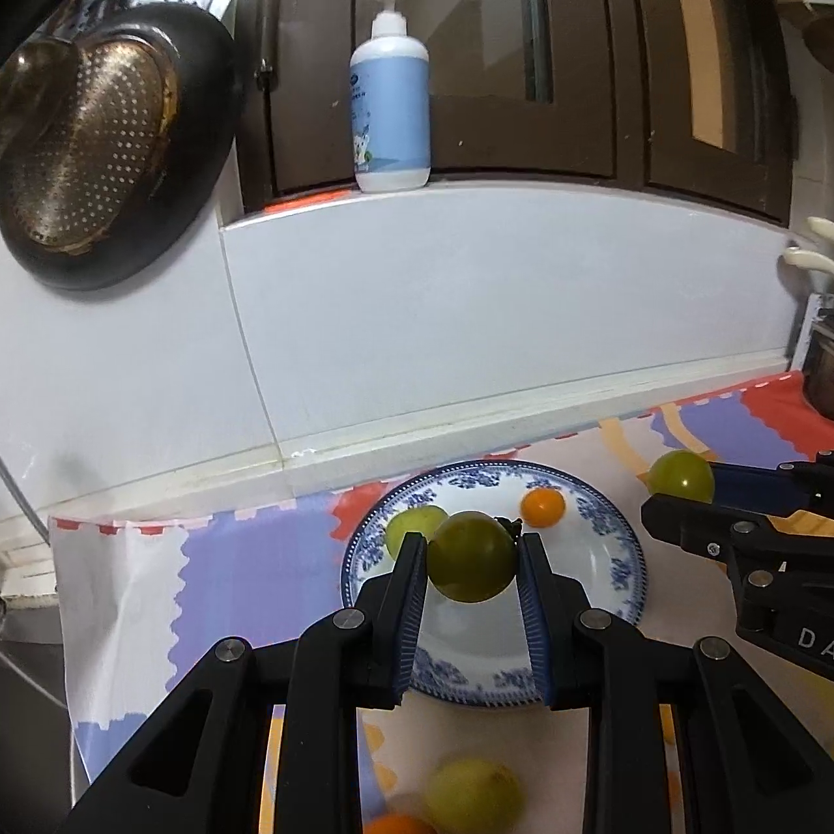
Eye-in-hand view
Q1. Is the small orange fruit at pixel (x=542, y=507) under 2 cm across? Return a boolean.
A1. false

Q2. Tell me whether the large green fruit at pixel (x=474, y=560) has to head closer to the camera or farther from the camera to reach the blue-and-white plate at pixel (x=470, y=660).
A2. farther

Q3. Is the large green fruit at pixel (x=474, y=560) thinner than 1.3 cm in width? Return a boolean.
A3. false

Q4. From where the camera sits, is the small orange fruit at pixel (x=542, y=507) farther or closer than the large green fruit at pixel (x=474, y=560)?
A4. farther

